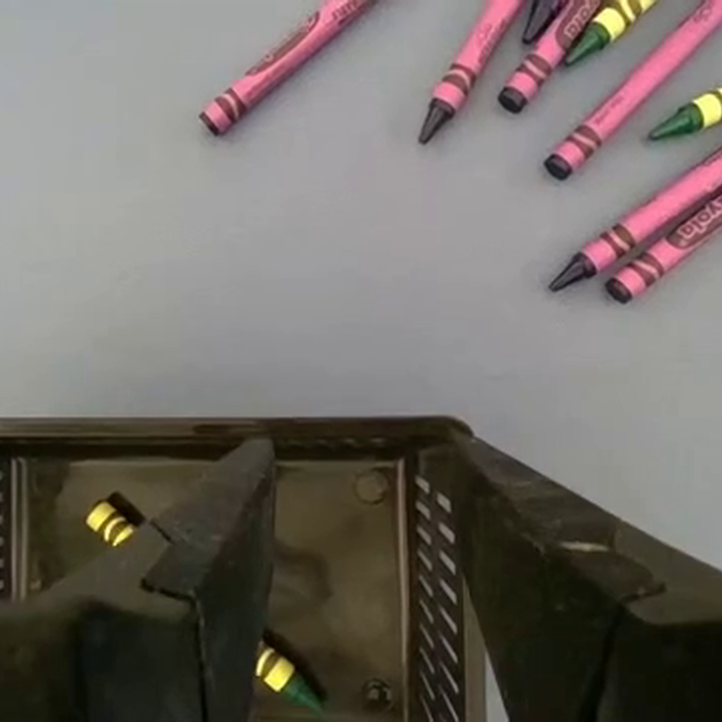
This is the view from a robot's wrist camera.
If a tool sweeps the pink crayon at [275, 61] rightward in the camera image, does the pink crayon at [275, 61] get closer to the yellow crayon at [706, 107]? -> yes
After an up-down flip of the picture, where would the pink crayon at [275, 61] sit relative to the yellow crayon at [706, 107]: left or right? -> left
